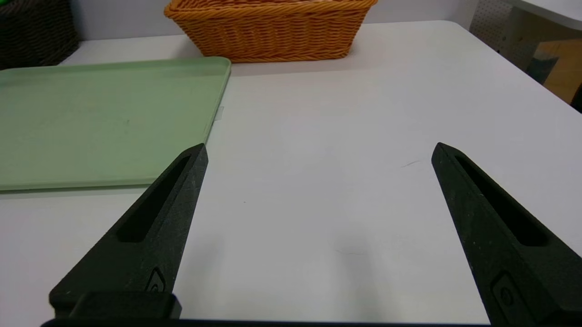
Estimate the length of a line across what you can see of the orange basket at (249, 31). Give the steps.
Real size ≈ 24.2 cm
Edge pixels: (184, 31), (357, 31)
Size in the image = 357 − 184 = 173 px
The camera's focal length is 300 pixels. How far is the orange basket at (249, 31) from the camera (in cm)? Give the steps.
Depth = focal length × real size ÷ size in the image = 300 × 24.2 ÷ 173 = 42.0 cm
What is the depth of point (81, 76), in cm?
45.0
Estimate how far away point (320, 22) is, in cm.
39.7
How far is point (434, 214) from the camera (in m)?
0.226
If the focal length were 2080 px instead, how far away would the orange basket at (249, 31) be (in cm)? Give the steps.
Depth = focal length × real size ÷ size in the image = 2080 × 24.2 ÷ 173 = 291.0 cm
